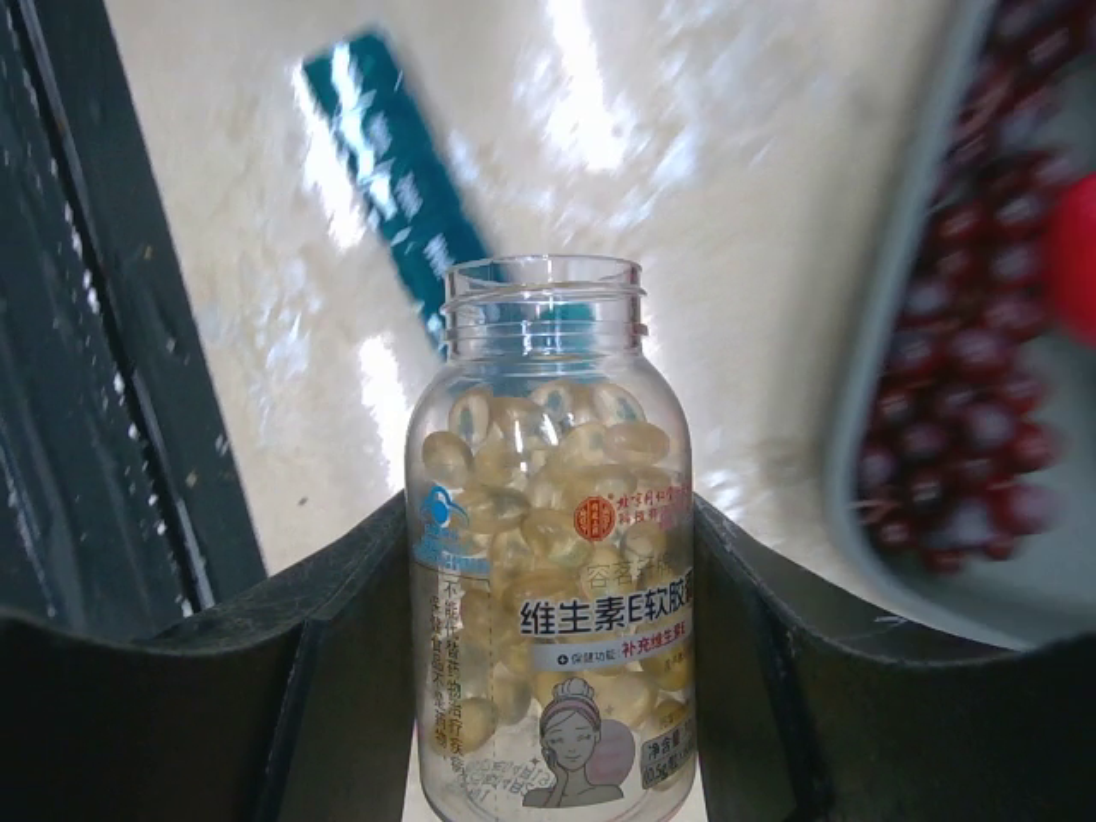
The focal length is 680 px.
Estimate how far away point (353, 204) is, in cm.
31.4
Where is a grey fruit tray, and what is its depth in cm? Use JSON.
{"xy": [1030, 600], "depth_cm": 31.7}
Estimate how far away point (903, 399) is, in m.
0.274
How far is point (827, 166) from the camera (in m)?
0.315
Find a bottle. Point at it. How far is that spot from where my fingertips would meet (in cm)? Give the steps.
Where the fingertips would meet: at (555, 502), depth ≈ 14.9 cm
Bottle: at (550, 454), depth ≈ 10.1 cm
Ahead = object depth - fingertip depth = 10.1 - 14.9 = -4.8 cm
Right of the fingertips ≈ 0.0 cm
Down from the fingertips ≈ -1.3 cm
Distance = √(ahead² + right² + down²) = √((-4.8)² + 0.0² + (-1.3)²) = 5.0 cm
